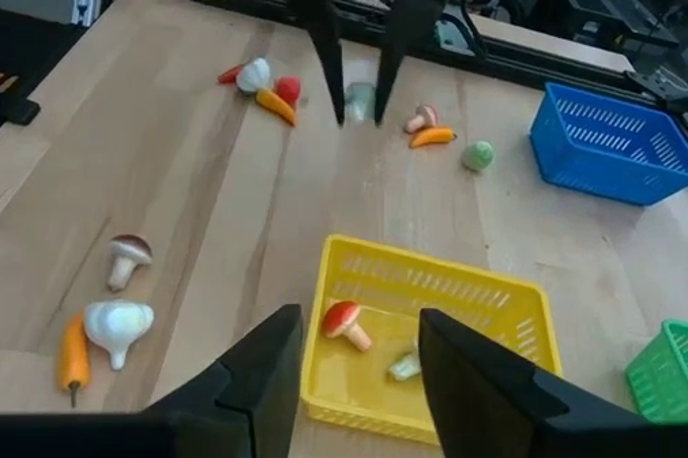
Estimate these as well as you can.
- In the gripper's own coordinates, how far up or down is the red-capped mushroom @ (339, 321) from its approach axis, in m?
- 0.09 metres down
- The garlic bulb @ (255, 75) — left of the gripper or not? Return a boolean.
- true
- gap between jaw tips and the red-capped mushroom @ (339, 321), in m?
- approx. 0.18 metres
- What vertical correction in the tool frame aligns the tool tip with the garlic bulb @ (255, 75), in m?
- 0.06 metres up
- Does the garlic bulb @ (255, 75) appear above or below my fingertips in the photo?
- above
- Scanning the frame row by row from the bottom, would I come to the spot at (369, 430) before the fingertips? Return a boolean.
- true
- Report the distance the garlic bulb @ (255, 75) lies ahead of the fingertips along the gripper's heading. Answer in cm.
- approx. 37 centimetres
